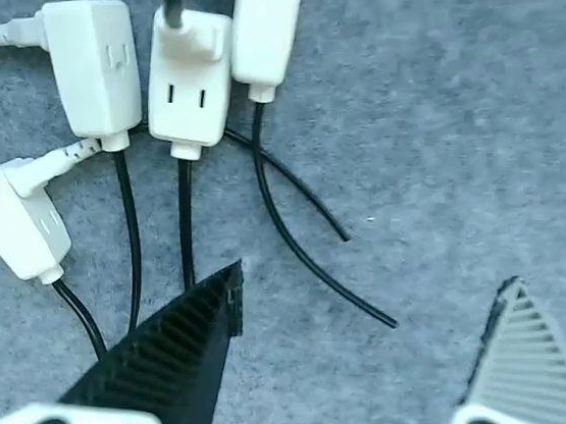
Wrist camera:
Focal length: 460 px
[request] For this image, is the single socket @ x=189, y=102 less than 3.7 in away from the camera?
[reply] Nope
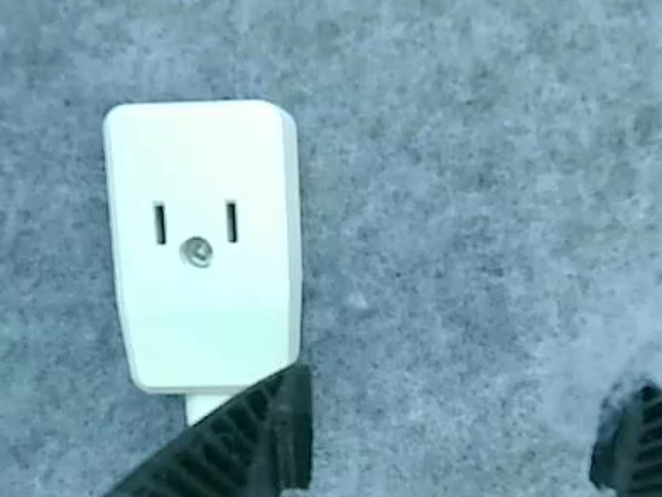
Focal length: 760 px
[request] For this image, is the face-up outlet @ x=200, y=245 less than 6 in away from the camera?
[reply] Yep
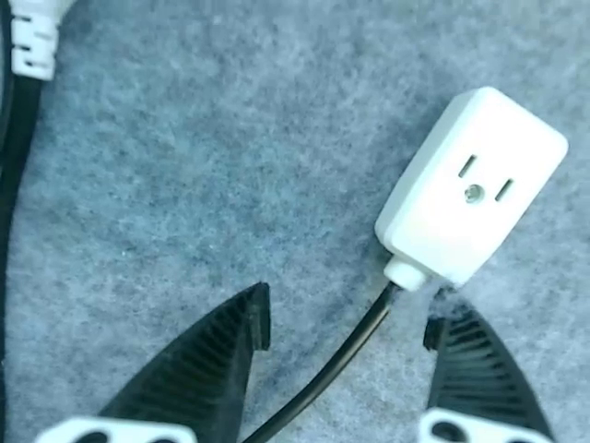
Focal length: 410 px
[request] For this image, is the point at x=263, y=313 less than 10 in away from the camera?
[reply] Yep
